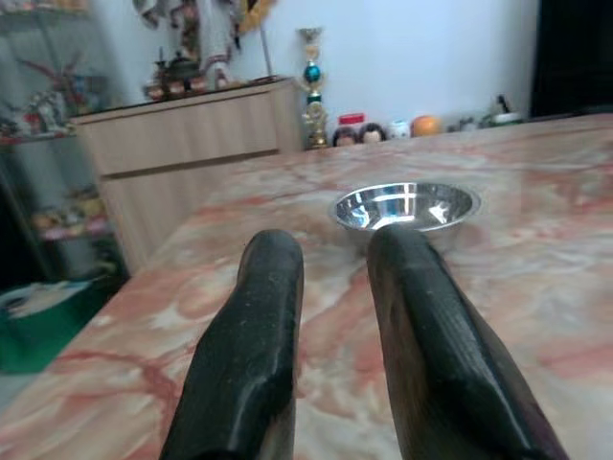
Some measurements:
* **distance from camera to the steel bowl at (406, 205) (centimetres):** 42.4
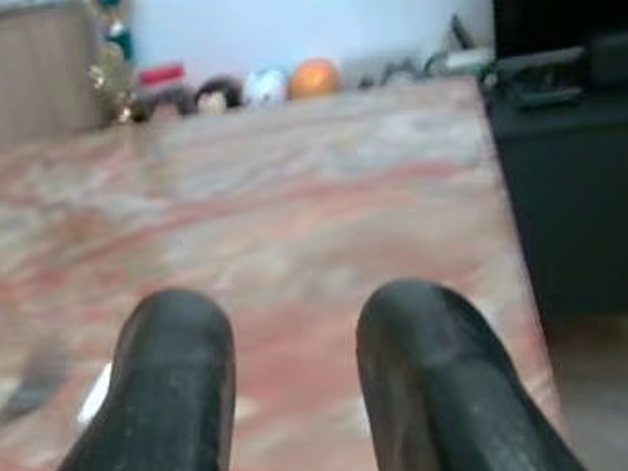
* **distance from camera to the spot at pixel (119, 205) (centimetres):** 63.1
